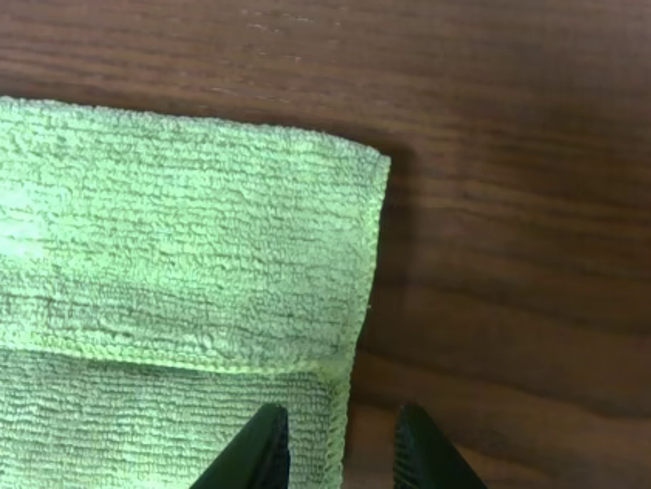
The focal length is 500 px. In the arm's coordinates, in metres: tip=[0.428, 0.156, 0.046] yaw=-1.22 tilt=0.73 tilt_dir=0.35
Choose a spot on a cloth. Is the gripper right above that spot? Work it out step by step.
Cloth: at (113, 257)
Spot straight below the gripper: (340, 437)
Error right in the image ~ -0.057 m
Error up in the image ~ 0.042 m
Image right, in the arm's axes = (cos(yaw), sin(yaw)) = (cos(-1.22), sin(-1.22)) = (0.344, -0.939)
Image up, in the arm's axes = (-sin(yaw), cos(yaw)) = (0.939, 0.344)
Move = error right * image right + error up * image up = -0.057 * (0.344, -0.939) + 0.042 * (0.939, 0.344) = (0.020, 0.068) m
Goal = tip + move = (0.428, 0.156) + (0.020, 0.068) = (0.448, 0.224) m
Distance to move = sqrt(0.020**2 + 0.068**2) = 0.071 m
Lined up (within 0.02 m)? 0.071 >= 0.02, so no
